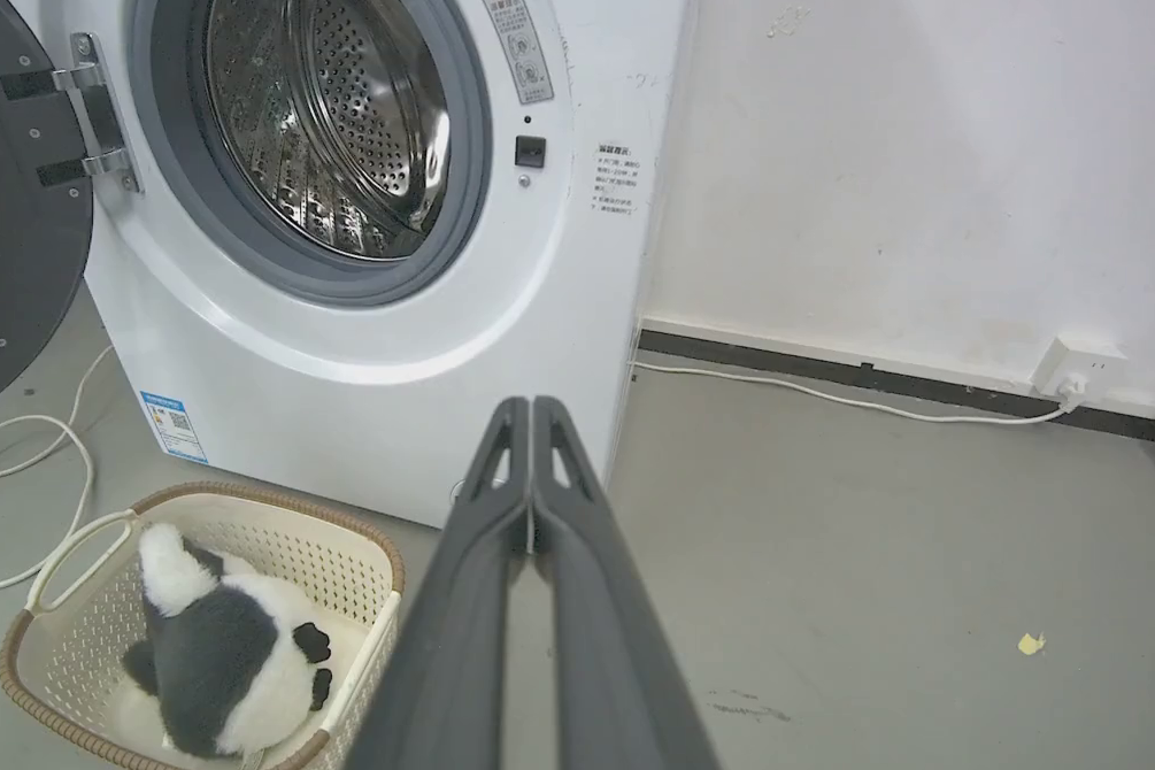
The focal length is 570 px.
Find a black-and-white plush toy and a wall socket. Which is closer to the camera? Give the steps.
Black-and-white plush toy: pixel (231, 652), depth ≈ 46.6 cm
Wall socket: pixel (1079, 355), depth ≈ 84.3 cm
Comparison: 46.6 < 84.3
Closer: black-and-white plush toy
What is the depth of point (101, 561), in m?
0.517
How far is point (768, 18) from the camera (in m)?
0.747
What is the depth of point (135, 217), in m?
0.569
